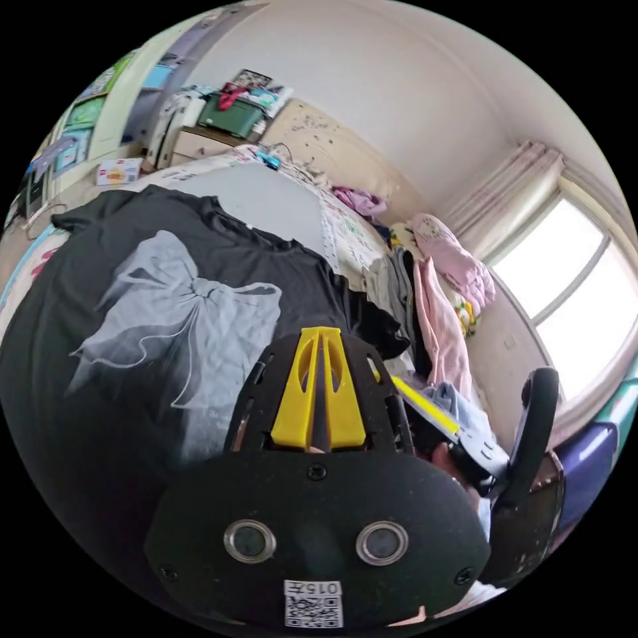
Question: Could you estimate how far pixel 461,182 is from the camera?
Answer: 149.4 cm

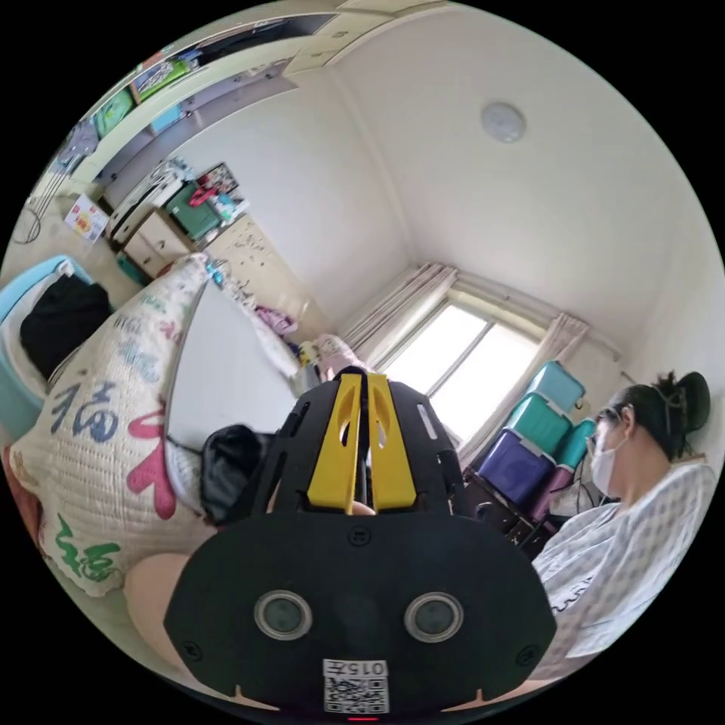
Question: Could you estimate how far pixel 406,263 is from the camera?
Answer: 348.0 cm

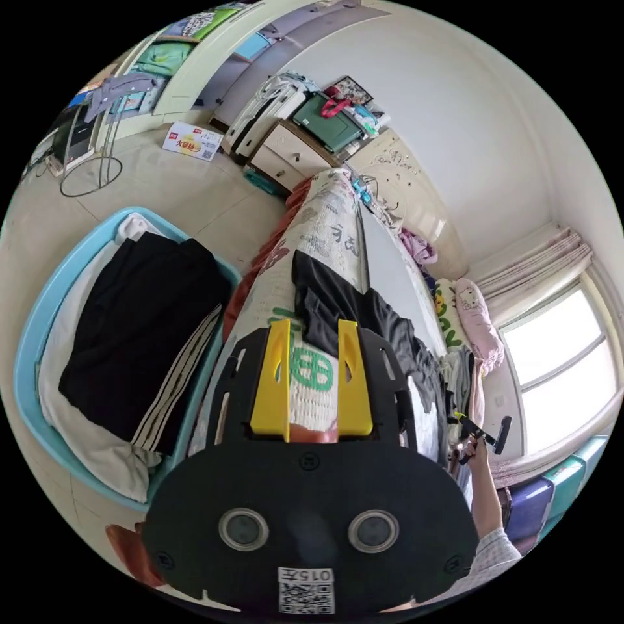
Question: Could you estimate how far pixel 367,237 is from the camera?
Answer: 61.1 cm

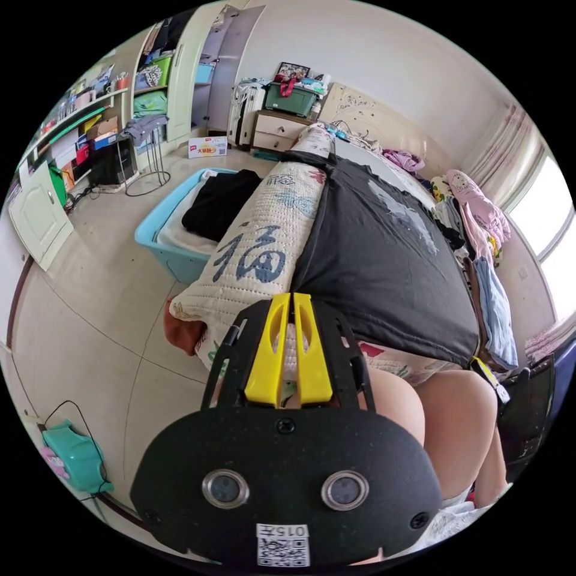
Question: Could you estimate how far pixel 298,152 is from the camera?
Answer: 52.7 cm

